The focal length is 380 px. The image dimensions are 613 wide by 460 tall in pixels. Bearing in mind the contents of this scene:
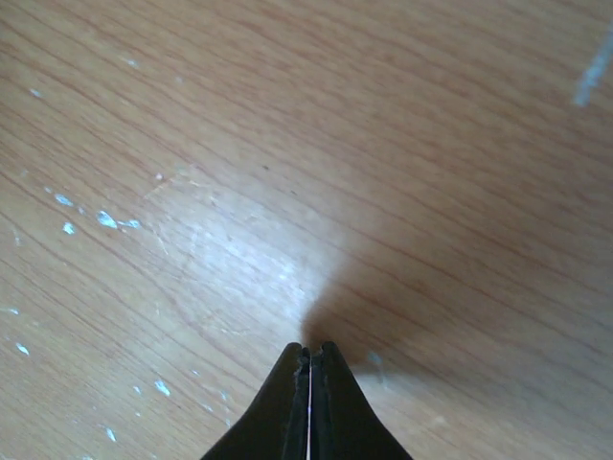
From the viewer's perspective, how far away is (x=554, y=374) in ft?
0.256

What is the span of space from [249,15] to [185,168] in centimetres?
3.7

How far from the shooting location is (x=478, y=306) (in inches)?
3.09

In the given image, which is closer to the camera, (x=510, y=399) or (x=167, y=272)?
(x=510, y=399)

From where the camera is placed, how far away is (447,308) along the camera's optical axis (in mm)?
81

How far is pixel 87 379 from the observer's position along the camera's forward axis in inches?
5.47

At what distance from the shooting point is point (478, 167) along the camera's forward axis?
2.72 inches

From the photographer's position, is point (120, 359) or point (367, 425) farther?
point (120, 359)

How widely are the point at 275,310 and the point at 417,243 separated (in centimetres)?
4.0

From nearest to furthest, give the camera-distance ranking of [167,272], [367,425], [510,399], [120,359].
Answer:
[367,425] < [510,399] < [167,272] < [120,359]

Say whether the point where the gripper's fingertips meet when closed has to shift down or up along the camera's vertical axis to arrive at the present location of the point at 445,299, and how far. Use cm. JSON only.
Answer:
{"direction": "up", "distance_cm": 1.7}

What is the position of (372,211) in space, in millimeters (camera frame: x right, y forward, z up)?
(14, 79, 4)

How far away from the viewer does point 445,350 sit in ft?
0.278

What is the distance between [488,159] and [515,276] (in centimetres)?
2.4

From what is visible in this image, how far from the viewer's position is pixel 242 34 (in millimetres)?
75

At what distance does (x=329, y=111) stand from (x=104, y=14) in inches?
2.23

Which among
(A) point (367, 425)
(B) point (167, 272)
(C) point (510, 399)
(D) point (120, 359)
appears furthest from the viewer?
(D) point (120, 359)

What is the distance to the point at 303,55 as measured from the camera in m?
0.072

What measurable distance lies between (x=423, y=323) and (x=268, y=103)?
2.32 inches

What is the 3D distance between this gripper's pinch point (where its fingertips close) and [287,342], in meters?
0.008

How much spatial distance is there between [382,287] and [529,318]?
0.030 meters

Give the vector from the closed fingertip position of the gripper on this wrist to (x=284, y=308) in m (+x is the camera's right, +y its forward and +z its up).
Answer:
(-0.007, 0.000, 0.012)

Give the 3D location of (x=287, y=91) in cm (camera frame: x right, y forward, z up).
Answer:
(-0.4, 7.6, 2.8)

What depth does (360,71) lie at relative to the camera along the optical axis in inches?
2.75

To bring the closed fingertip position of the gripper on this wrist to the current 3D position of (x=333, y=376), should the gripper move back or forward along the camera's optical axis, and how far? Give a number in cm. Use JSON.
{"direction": "back", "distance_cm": 2.3}

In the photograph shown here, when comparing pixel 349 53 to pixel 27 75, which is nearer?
pixel 349 53

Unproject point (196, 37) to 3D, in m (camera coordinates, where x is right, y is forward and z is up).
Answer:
(-0.023, 0.078, 0.040)
